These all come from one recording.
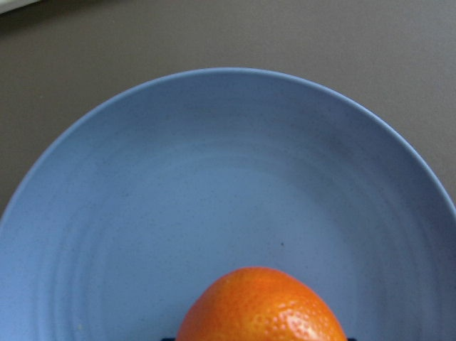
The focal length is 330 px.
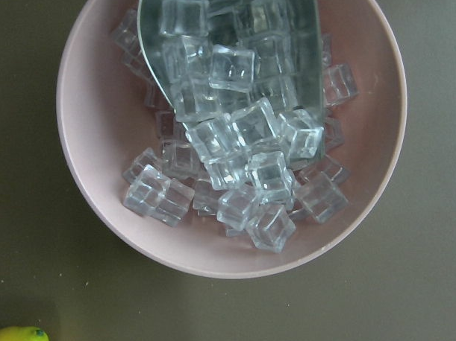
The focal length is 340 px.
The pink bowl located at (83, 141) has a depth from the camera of 0.21 m.
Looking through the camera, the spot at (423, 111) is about 0.30 m away.
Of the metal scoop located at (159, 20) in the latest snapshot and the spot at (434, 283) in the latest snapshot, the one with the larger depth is the spot at (434, 283) in the latest snapshot.
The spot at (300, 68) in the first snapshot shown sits 0.20 m from the camera.
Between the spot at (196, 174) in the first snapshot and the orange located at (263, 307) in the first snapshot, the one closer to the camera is the orange located at (263, 307) in the first snapshot.
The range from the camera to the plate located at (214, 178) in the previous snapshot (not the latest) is 0.18 m.
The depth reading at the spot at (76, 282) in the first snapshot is 0.17 m.
